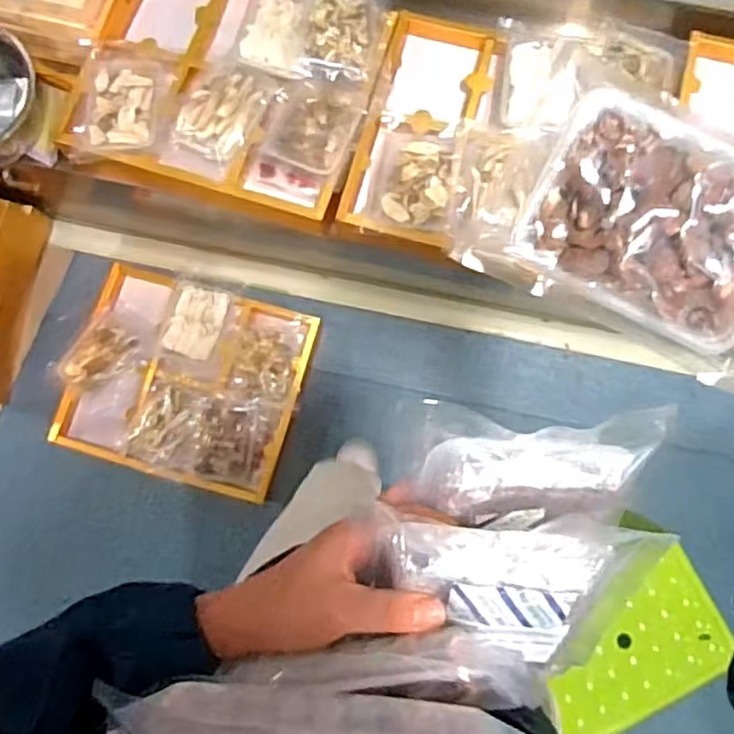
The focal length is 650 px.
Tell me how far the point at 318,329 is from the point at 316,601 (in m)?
0.975

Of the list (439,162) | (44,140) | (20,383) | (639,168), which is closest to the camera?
(639,168)

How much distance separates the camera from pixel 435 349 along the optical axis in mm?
1382

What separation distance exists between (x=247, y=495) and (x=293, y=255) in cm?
49.4

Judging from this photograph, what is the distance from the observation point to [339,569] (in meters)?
0.360

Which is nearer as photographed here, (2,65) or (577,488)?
(577,488)

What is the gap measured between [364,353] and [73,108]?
0.688m

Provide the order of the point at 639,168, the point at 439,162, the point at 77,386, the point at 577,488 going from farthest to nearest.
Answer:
the point at 77,386 → the point at 439,162 → the point at 639,168 → the point at 577,488

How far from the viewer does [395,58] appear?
3.235 ft

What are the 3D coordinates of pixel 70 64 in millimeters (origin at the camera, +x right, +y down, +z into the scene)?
(-495, -508, 1070)

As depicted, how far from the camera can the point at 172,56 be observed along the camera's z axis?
1.000m

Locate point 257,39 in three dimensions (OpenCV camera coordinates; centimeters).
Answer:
(-16.4, -49.6, 95.6)

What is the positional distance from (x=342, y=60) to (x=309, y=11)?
10.0 centimetres

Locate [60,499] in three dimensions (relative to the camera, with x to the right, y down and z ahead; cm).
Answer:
(-64.7, 27.4, 141.4)

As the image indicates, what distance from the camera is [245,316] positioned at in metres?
1.301

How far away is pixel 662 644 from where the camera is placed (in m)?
0.988

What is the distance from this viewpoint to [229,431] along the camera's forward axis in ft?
4.106

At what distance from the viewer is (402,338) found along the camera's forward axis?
1.390 m

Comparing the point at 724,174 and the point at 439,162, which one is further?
the point at 439,162

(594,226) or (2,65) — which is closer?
(594,226)

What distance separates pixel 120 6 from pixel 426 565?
1049 millimetres

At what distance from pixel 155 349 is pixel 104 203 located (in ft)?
1.110

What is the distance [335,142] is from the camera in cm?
94.1
